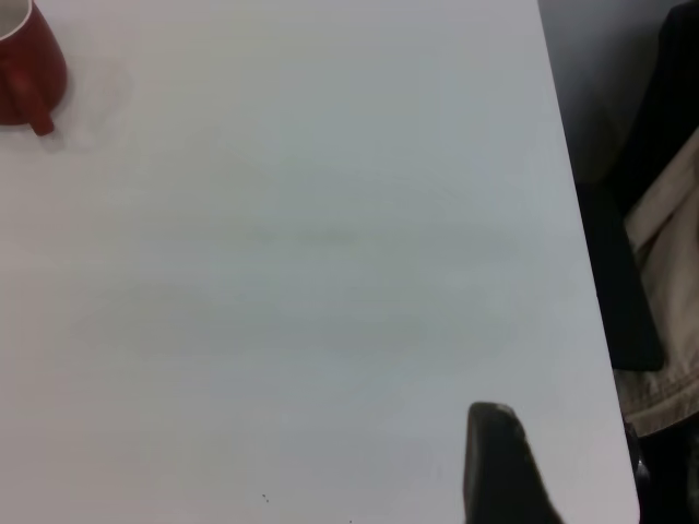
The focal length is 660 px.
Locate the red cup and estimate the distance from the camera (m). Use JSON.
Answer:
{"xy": [27, 67], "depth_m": 0.530}

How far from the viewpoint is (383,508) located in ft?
1.448

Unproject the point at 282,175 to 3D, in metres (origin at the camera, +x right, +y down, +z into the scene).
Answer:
(-0.053, -0.080, 0.572)

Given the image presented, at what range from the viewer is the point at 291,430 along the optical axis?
463 millimetres

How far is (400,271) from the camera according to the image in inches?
20.98

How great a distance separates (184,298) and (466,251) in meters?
0.229

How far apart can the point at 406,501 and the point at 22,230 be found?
0.359m

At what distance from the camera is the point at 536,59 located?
26.08 inches

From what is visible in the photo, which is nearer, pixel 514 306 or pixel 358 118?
pixel 514 306

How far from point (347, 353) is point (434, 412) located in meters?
0.075

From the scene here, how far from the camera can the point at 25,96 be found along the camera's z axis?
526 millimetres

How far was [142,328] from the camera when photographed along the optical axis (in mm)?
494

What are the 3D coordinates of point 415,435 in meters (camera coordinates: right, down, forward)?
(0.050, 0.118, 0.467)

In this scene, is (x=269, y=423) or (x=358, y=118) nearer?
(x=269, y=423)

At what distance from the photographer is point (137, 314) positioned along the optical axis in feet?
1.638

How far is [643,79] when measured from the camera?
98.7cm

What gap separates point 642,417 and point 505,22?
1.565 feet

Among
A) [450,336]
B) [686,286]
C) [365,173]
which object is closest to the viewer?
[450,336]
